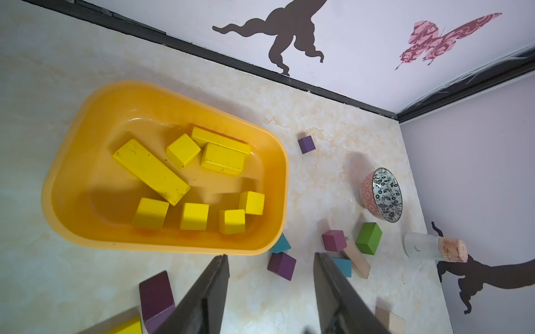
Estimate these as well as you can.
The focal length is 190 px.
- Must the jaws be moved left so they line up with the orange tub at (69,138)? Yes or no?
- Yes.
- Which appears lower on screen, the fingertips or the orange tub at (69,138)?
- The fingertips.
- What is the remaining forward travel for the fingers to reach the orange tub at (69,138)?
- 96 mm.
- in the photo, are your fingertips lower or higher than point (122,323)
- Higher.
